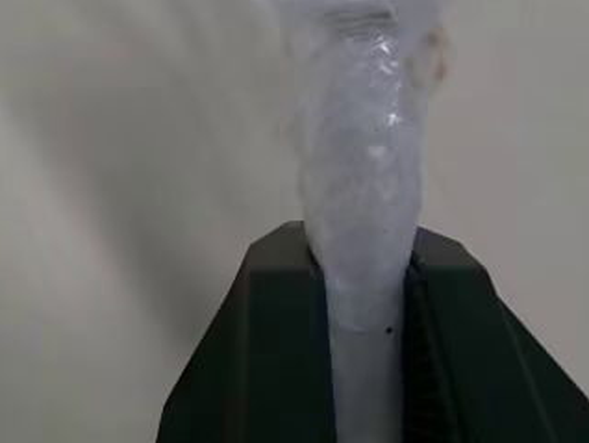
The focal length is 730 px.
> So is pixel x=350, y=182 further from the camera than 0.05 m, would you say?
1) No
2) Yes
2)
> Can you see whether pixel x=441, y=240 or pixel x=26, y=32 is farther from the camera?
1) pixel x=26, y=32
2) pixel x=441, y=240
1)
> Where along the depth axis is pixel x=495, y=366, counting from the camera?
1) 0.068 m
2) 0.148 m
1)
